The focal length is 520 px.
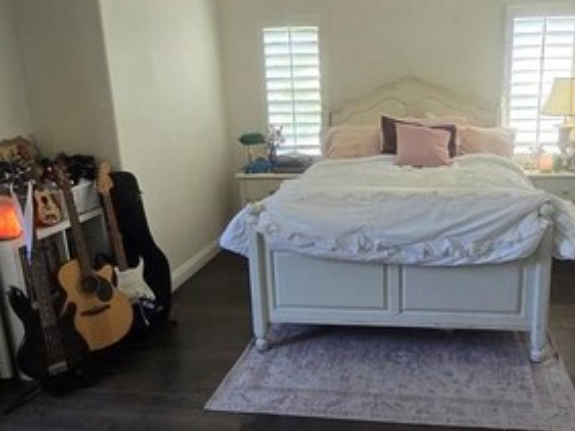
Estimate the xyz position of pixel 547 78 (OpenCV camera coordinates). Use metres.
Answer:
(2.22, -1.17, 4.13)

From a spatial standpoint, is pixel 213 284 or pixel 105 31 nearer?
pixel 105 31

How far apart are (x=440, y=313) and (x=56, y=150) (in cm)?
248

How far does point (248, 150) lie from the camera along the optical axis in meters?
5.00

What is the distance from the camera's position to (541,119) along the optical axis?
419 centimetres

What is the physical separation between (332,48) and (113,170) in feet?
7.53

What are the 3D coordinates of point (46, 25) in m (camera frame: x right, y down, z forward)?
(-1.35, -1.10, 3.19)

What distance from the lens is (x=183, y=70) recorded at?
13.6ft

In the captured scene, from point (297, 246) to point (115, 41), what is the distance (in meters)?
1.70

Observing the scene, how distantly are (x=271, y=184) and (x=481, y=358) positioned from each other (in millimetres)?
2400

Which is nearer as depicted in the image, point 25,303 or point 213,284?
point 25,303

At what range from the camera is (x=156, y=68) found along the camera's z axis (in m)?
3.75

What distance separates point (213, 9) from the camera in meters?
4.70

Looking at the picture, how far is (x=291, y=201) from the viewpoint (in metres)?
2.72

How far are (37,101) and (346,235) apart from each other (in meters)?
2.05

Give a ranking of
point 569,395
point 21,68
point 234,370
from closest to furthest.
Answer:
point 569,395 → point 234,370 → point 21,68

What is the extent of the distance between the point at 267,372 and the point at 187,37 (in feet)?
9.06

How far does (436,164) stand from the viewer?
12.2 feet

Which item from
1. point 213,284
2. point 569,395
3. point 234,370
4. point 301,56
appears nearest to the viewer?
point 569,395

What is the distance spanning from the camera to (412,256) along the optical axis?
2.53 m

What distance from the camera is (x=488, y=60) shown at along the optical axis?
4.26m

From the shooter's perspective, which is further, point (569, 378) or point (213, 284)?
point (213, 284)

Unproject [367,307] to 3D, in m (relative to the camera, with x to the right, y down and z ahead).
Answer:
(0.45, 0.49, 2.75)
